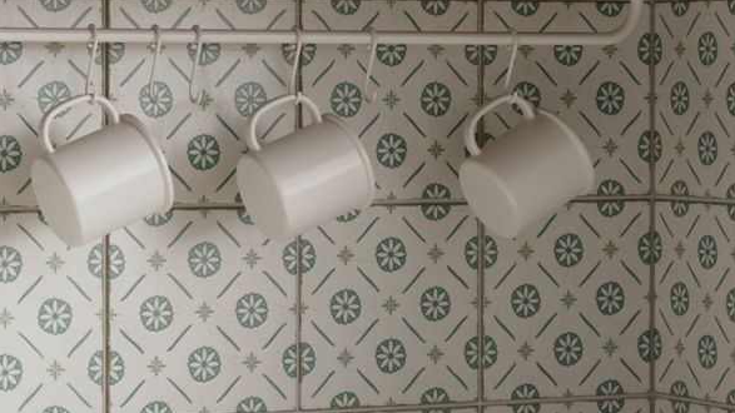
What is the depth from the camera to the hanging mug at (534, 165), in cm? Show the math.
Edge pixels: (465, 202), (573, 130)
True size across the line of sight ~ 9.0 cm
Size in the image = sqrt((573 - 465)**2 + (202 - 130)**2) = 130 px
Focal length ~ 3620 px
Depth = focal length * true size / size in the image = 3620 * 9.0 / 130 = 250.6 cm
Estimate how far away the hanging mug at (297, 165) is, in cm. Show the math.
Edge pixels: (270, 100), (321, 225)
True size across the line of sight ~ 9.1 cm
Size in the image = sqrt((321 - 270)**2 + (225 - 100)**2) = 135 px
Depth = focal length * true size / size in the image = 3620 * 9.1 / 135 = 244.0 cm
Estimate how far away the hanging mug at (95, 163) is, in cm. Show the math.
Edge pixels: (63, 100), (117, 230)
True size across the line of sight ~ 9.3 cm
Size in the image = sqrt((117 - 63)**2 + (230 - 100)**2) = 141 px
Depth = focal length * true size / size in the image = 3620 * 9.3 / 141 = 238.8 cm
